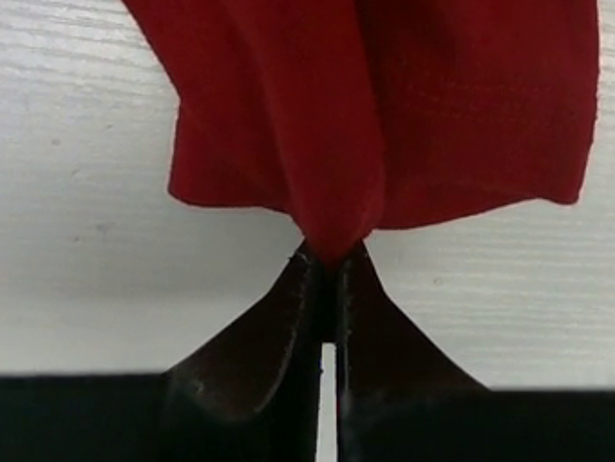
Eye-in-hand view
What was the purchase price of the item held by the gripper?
The photo cannot show that.

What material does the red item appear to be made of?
It appears to be fabric.

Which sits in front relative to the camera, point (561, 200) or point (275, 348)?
Point (275, 348) is closest.

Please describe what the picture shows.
A dark two-fingered gripper pinches a piece of red fabric above a pale surface with a faint grain.

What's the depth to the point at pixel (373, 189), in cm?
The camera is 13.9 centimeters from the point at pixel (373, 189).

